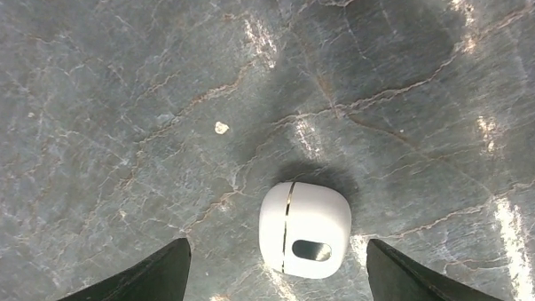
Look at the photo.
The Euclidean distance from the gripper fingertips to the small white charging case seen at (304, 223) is 2cm.
